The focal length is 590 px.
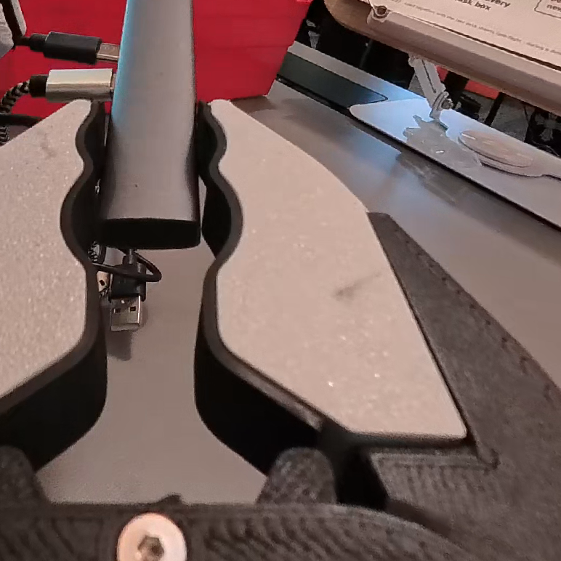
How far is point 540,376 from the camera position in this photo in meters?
0.08

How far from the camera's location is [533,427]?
0.08 m

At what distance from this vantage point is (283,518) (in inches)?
2.36

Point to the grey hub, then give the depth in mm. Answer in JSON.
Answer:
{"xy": [148, 104], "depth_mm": 132}

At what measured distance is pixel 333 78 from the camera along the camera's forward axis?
649 millimetres

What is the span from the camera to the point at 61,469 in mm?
189
